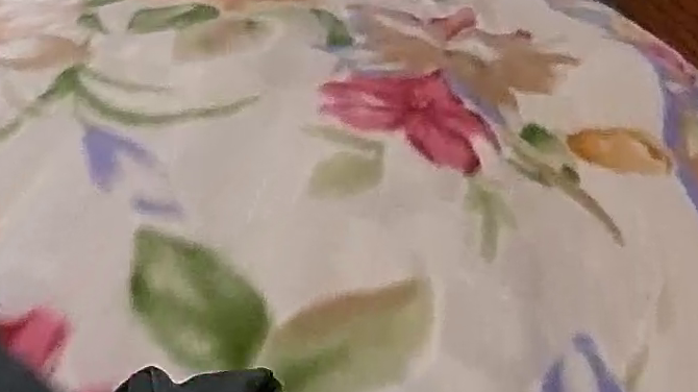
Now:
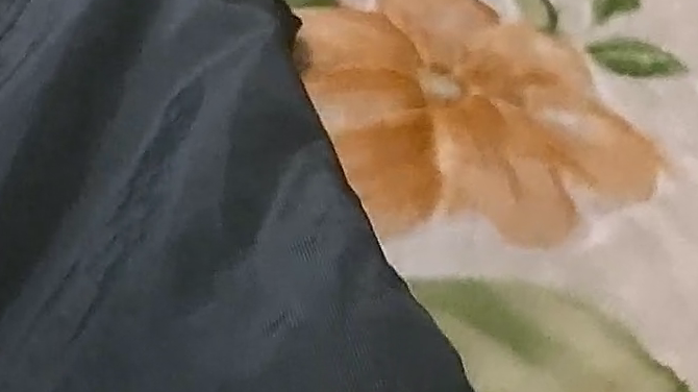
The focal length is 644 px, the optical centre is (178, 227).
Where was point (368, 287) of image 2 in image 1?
out of view
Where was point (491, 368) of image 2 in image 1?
out of view
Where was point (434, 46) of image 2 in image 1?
out of view
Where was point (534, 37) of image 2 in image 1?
out of view
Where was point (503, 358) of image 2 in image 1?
out of view
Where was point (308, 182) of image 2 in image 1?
out of view
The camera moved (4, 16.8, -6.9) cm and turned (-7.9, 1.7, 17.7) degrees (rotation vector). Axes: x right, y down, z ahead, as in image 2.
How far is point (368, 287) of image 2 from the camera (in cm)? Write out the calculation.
In image 1: out of view, so can't triangulate
Estimated depth ≈ 10.5 cm
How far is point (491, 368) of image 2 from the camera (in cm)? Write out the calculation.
In image 1: out of view, so can't triangulate
Estimated depth ≈ 13.3 cm
